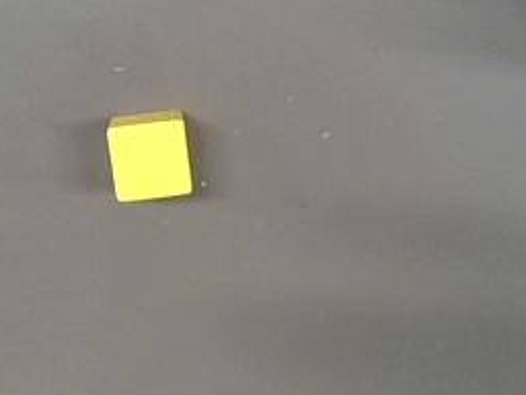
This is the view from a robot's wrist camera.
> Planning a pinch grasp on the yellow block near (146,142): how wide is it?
49 millimetres
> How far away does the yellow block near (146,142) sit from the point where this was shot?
508 millimetres
